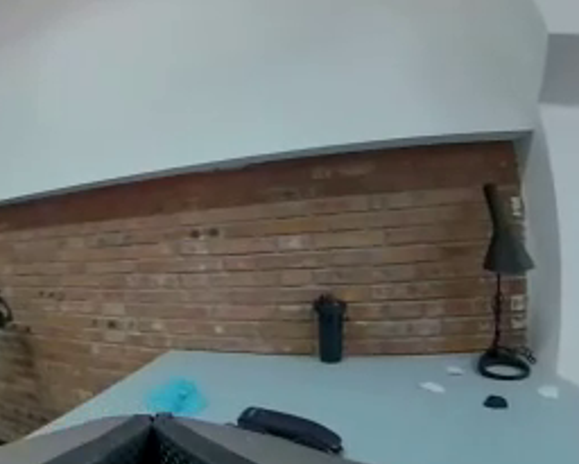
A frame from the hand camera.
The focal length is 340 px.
| distance camera to the surface at (x=249, y=69) (cm) | 111.7 |
| the surface at (x=365, y=308)/the surface at (x=403, y=408) farther from lens | surface at (x=365, y=308) |
| the surface at (x=252, y=139) camera range (cm) | 109.6 |
| the surface at (x=240, y=89) depth (cm) | 111.3 |
| sensor-to-surface at (x=50, y=252) distance (cm) | 126.7 |
| the surface at (x=123, y=125) z distance from camera (cm) | 113.6 |
| distance between the surface at (x=249, y=69) and the surface at (x=252, y=139) (cm) | 25.3 |
